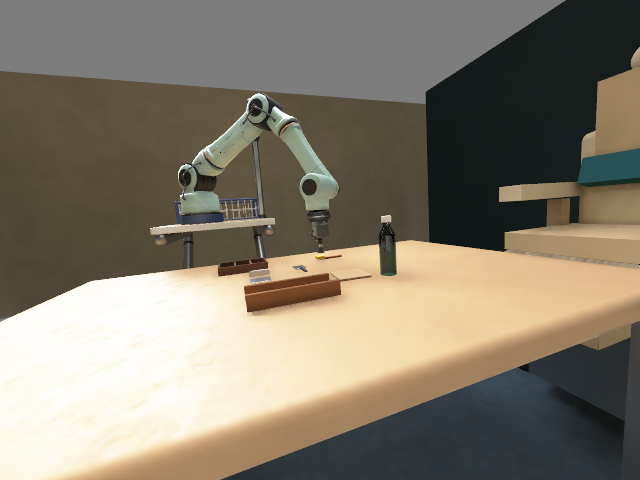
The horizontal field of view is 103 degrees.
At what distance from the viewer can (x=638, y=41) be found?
2028 millimetres

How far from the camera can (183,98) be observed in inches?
134.97

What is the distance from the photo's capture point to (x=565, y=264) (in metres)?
0.664

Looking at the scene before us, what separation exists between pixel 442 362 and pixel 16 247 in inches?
181.48

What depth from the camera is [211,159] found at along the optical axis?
979 mm

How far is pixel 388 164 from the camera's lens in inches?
178.52

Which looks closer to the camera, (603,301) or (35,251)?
(603,301)

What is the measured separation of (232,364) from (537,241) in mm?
1634

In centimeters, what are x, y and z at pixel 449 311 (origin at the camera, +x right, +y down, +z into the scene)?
(22.1, 12.2, 43.2)

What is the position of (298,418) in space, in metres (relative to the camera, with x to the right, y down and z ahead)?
(-0.021, 0.170, 0.242)

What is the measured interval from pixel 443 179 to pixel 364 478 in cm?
400.4

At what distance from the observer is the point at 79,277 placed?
3.222 meters

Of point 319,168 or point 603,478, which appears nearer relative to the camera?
point 319,168

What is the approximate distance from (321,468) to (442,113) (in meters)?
4.469

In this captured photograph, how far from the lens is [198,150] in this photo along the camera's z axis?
3.538 m

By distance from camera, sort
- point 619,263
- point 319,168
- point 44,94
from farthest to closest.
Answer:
point 44,94
point 619,263
point 319,168

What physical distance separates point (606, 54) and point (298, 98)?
335.2 cm

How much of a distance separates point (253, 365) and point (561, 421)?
1.520 m

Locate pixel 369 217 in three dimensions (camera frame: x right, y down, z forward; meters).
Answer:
(0.877, -0.399, 4.499)

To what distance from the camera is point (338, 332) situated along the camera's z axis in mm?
387

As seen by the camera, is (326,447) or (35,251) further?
(35,251)

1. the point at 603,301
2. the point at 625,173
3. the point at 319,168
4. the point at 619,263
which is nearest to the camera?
the point at 603,301

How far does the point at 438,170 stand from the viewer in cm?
408.7
